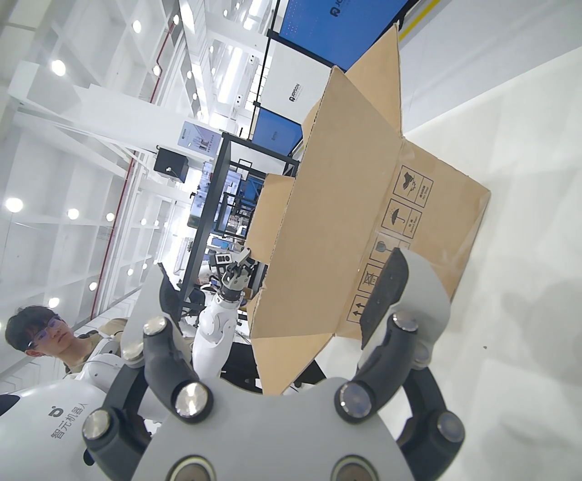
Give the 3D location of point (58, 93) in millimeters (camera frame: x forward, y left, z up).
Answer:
(3211, 3555, 2447)

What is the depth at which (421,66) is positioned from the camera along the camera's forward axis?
1496 mm

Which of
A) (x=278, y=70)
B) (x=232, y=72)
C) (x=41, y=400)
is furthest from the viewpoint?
(x=232, y=72)

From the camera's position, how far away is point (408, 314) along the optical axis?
0.08 metres

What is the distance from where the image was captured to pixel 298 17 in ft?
6.59

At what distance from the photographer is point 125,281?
591.1 cm

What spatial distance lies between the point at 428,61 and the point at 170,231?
6203 mm

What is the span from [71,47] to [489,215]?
5405mm

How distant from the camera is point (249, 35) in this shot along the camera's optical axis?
14.538 ft

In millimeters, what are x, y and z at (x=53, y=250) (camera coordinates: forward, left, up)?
(4117, 4385, -127)

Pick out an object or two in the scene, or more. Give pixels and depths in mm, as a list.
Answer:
- box (345,220): 227 mm

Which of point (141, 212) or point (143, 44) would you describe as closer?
point (143, 44)

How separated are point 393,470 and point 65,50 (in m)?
5.49

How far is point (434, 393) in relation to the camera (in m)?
0.07

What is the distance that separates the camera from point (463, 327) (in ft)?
0.88

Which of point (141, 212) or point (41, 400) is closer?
point (41, 400)

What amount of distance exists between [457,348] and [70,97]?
5.33 meters

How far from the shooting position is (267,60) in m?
2.60
